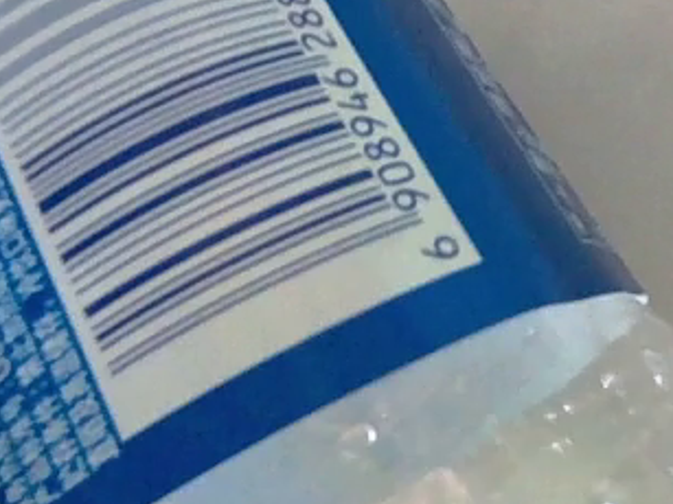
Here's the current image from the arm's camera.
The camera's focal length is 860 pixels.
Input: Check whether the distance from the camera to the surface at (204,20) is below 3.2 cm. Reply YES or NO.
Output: NO.
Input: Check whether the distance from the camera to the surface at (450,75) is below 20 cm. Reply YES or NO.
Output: YES.
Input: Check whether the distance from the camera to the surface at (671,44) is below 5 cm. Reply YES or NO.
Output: NO.
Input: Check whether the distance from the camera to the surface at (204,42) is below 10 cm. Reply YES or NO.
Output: YES.
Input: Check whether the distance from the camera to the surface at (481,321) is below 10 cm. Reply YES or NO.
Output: YES.
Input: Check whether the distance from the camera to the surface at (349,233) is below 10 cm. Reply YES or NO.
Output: YES.
